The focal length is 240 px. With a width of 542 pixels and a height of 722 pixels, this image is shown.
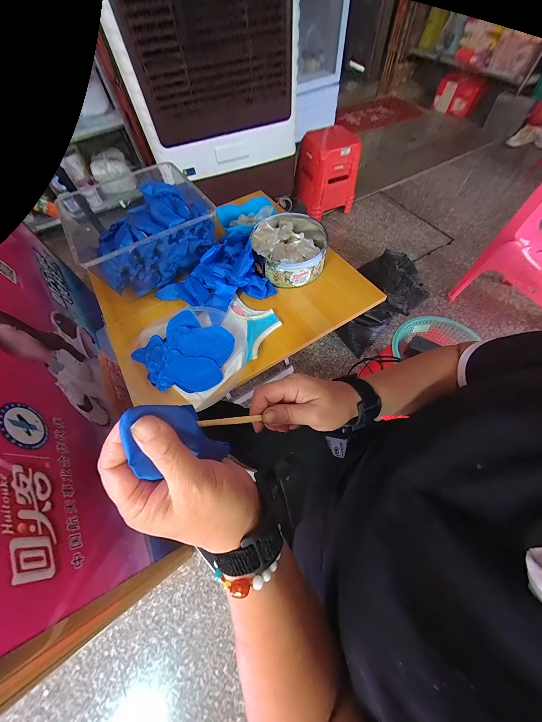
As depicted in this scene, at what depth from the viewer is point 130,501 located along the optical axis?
158 millimetres

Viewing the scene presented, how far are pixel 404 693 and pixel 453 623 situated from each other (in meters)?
0.046

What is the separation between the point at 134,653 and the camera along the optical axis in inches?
24.82

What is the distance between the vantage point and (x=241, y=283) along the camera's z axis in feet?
1.783

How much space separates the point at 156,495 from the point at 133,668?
888 mm

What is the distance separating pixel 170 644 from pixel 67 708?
256mm

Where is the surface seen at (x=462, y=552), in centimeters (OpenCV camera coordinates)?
(12.8, 12.8, 15.8)

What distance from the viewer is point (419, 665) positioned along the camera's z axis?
13.5 centimetres

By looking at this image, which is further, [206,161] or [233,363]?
[206,161]

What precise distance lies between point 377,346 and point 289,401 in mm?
876

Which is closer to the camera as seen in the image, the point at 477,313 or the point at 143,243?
the point at 143,243

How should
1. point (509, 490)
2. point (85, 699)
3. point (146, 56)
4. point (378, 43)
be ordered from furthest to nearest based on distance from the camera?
point (378, 43) → point (146, 56) → point (85, 699) → point (509, 490)

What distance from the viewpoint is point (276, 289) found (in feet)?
1.868

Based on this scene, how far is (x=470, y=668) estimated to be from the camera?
123 millimetres

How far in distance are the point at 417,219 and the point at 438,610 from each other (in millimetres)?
1731

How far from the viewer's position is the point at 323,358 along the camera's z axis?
3.338ft

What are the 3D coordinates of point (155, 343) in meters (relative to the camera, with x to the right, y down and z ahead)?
(-0.240, -0.037, 0.492)

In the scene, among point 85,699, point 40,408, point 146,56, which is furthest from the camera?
point 146,56

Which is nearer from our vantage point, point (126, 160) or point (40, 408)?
point (40, 408)

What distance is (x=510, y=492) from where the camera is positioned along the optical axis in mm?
164

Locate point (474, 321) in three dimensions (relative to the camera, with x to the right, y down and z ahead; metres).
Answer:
(0.901, -0.176, 1.047)

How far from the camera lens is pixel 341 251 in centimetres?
134.6

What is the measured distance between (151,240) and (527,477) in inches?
24.94
